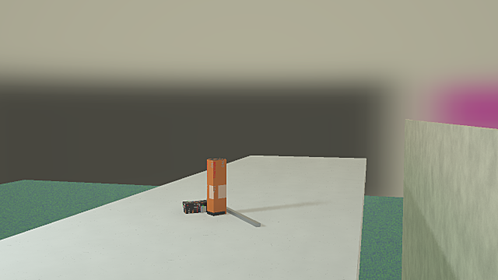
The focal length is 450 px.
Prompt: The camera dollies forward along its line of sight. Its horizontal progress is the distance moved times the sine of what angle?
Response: roughly 87 degrees

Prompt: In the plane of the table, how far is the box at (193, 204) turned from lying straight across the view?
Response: roughly 22 degrees

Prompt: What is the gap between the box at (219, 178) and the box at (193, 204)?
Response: roughly 1.5 cm

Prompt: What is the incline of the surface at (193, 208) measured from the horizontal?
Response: roughly 89 degrees

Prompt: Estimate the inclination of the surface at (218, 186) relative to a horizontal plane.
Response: roughly 90 degrees

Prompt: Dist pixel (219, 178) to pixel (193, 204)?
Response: roughly 9.0 cm

